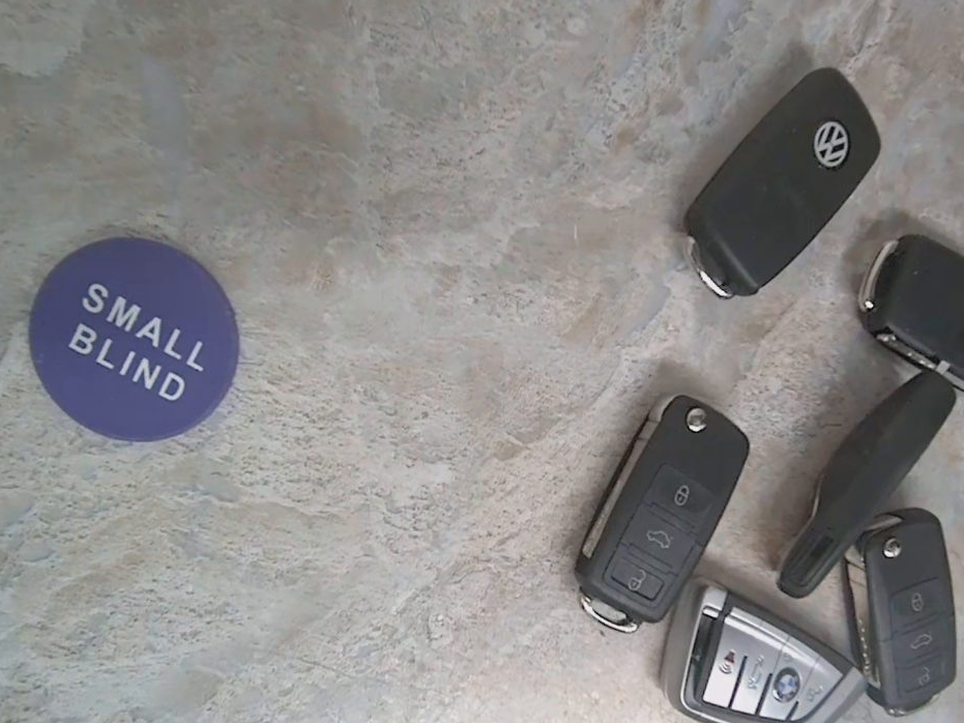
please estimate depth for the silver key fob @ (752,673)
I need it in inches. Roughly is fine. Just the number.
9
